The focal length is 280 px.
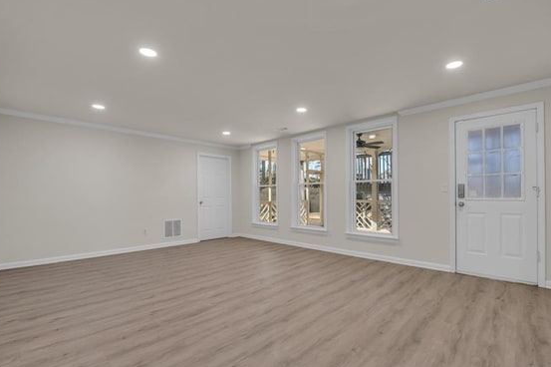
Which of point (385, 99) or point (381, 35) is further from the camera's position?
point (385, 99)

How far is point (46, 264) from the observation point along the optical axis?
4.61 m

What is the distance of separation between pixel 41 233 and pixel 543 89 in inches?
288

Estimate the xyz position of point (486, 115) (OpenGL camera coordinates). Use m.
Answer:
(2.78, 0.89, -3.60)

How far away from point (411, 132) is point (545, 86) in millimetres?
1571

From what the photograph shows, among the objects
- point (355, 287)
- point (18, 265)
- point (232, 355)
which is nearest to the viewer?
point (232, 355)

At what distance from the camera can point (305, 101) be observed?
397 cm

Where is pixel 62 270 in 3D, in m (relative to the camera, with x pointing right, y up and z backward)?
(-3.13, -1.29, -4.26)

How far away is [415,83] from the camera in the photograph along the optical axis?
329cm

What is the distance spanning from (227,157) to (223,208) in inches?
53.0

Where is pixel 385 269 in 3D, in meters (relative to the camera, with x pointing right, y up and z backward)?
(1.61, -1.26, -4.01)

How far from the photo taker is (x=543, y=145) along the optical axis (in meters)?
3.18

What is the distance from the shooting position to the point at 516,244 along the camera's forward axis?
3322 millimetres

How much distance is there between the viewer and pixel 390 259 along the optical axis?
4.43 m

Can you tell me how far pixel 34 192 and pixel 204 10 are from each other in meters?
4.42

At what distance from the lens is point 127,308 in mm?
2805

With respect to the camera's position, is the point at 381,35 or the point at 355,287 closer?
the point at 381,35

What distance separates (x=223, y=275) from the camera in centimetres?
388

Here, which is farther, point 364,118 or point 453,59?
point 364,118

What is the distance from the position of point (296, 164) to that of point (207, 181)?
90.8 inches

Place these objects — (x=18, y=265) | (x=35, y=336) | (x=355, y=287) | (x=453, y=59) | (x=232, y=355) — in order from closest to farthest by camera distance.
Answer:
(x=232, y=355) < (x=35, y=336) < (x=453, y=59) < (x=355, y=287) < (x=18, y=265)

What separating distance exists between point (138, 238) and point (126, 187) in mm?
1037

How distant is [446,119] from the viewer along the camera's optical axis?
3942mm
